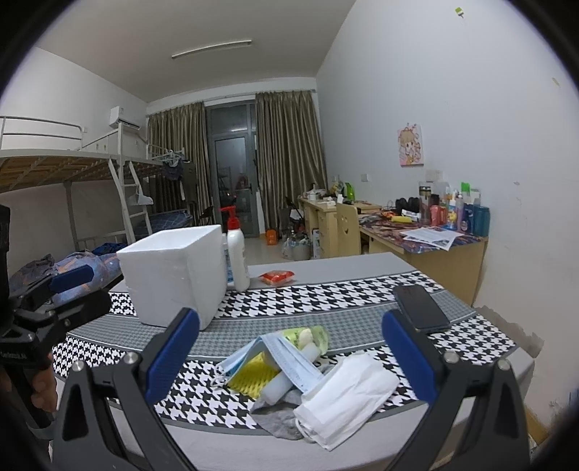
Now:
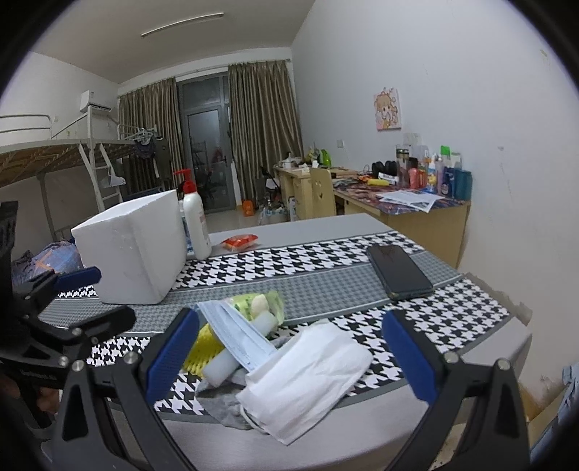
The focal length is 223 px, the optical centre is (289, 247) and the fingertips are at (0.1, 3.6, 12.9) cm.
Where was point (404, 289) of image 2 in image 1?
[425, 326]
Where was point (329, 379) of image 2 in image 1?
[366, 398]
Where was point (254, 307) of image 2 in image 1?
[301, 339]
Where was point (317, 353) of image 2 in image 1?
[357, 377]
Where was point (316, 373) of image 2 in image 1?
[356, 393]
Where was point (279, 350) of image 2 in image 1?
[326, 375]
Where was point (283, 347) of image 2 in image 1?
[329, 373]
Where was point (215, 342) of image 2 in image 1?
[267, 367]
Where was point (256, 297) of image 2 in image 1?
[303, 331]
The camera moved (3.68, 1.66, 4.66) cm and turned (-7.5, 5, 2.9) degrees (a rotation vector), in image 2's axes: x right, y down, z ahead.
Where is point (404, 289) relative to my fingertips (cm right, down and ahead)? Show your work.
In image 1: (425, 326)
Lens distortion: too large to triangulate
Depth by eye ≈ 27.8 cm
Right of the camera ≈ 16.0 cm
Down from the camera ≈ 5.9 cm
Offset = (right, down, depth) - fingertips = (16.0, 5.9, 27.8) - (0.1, 3.6, 12.9) = (15.9, 2.3, 14.9) cm
Between the fingers? no
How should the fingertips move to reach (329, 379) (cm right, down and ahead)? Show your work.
In image 1: (366, 398)
Lens distortion: too large to triangulate
Depth by eye ≈ 16.2 cm
Right of the camera ≈ 3.3 cm
Down from the camera ≈ 11.2 cm
Offset = (right, down, depth) - fingertips = (3.3, 11.2, 16.2) - (0.1, 3.6, 12.9) = (3.2, 7.6, 3.3) cm
Between the fingers? no
